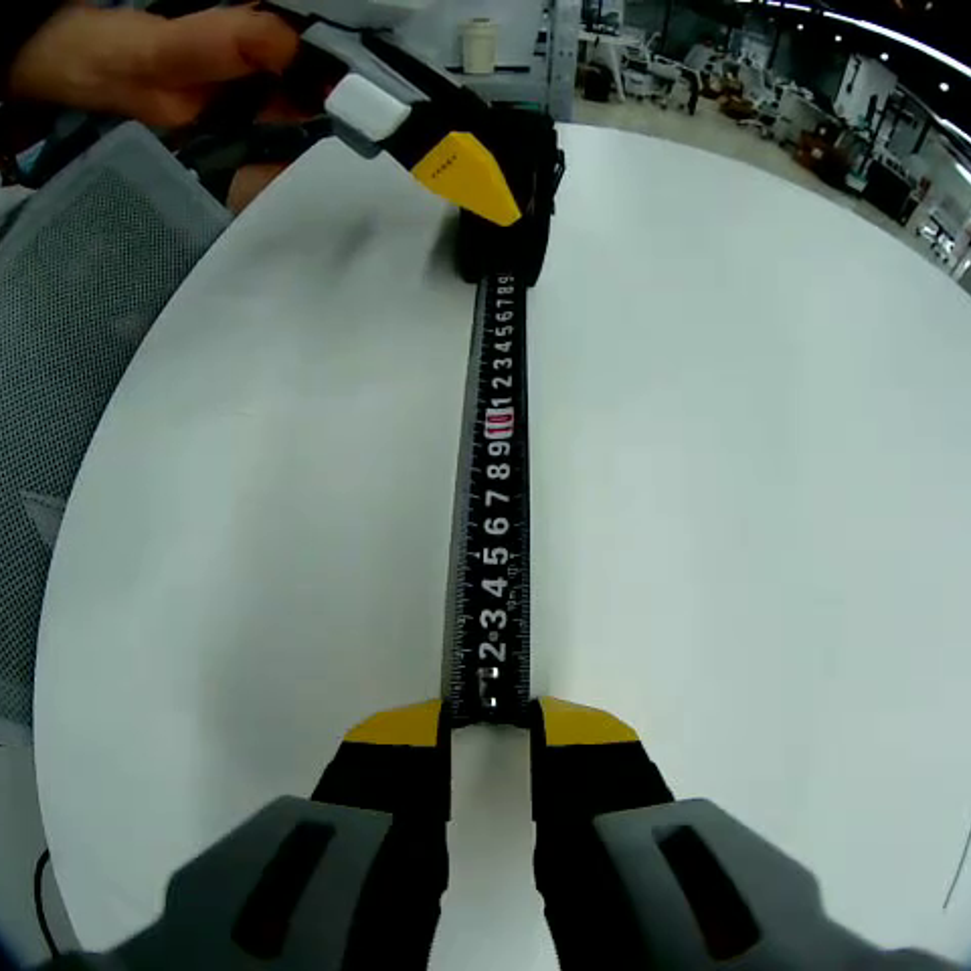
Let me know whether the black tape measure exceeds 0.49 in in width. Yes.
